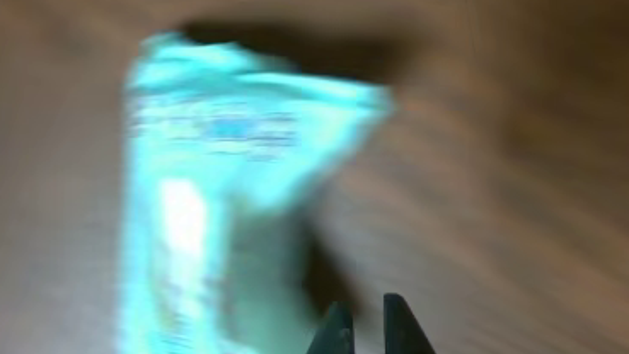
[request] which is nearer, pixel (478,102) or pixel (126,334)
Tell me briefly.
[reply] That's pixel (478,102).
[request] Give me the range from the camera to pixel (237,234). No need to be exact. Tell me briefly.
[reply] It's about 18 cm away.
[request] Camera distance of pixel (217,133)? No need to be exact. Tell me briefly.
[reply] The camera is 18 cm from pixel (217,133).
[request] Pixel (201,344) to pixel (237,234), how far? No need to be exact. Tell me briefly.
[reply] 4 cm
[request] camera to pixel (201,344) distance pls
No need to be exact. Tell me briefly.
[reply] Maybe 19 cm.
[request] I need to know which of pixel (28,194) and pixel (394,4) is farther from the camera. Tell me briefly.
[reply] I'd go with pixel (28,194).
